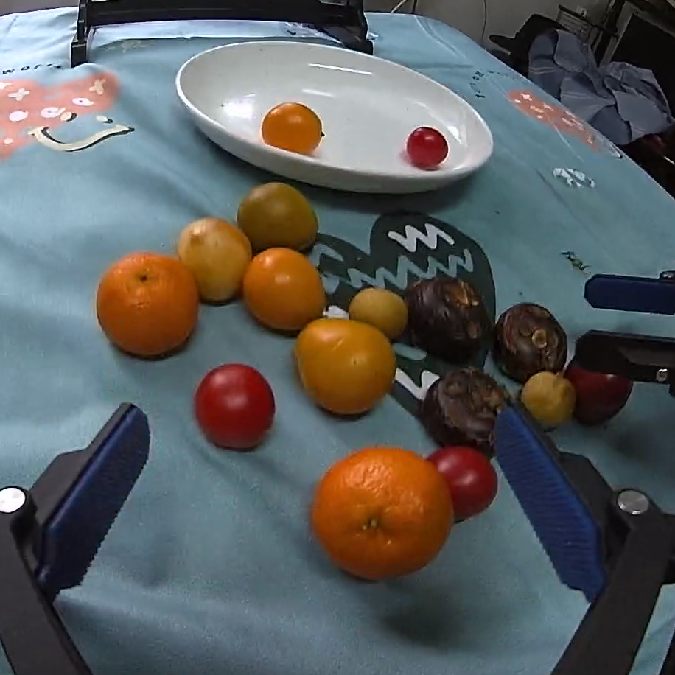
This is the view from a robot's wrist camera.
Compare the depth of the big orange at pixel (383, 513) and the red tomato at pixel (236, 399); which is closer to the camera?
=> big orange
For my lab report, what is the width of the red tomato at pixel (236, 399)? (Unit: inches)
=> 1
